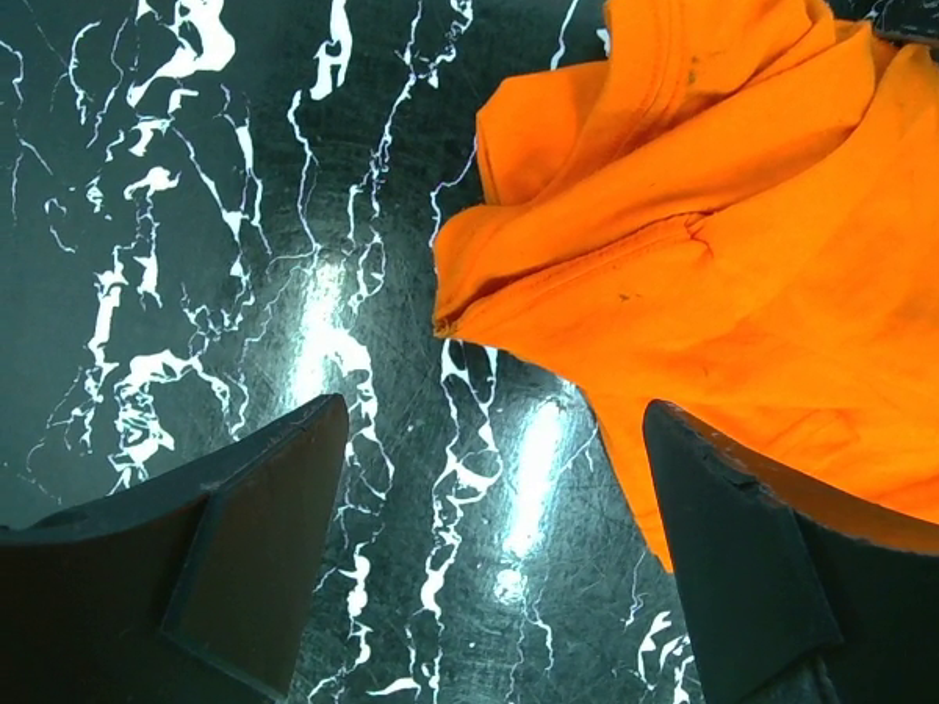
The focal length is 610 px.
If the gripper moves 100 millimeters in the direction it points, is it still short of the orange cloth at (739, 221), or not?
Answer:
no
Must the jaws be moved left so they line up with the orange cloth?
Answer:
no
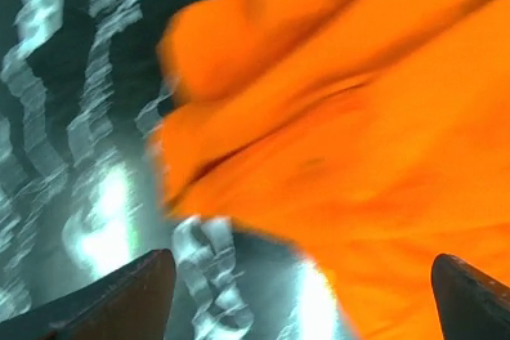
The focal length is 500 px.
If the gripper moves 200 millimeters in the direction it points, is it still short of the orange cloth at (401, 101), or not?
Answer:
no
Must the jaws be moved left so they line up with the orange cloth?
Answer:
no
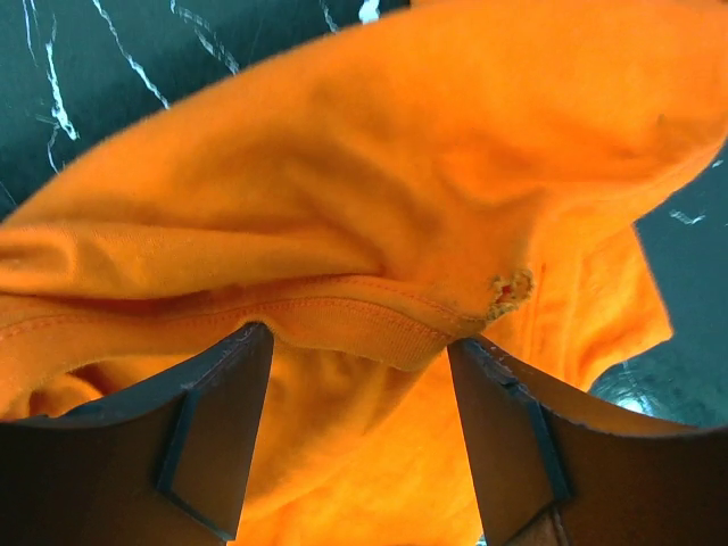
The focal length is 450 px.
If the gripper moves 10 millimeters in the direction it points, is it still short of the orange cloth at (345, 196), or not?
Answer:
yes
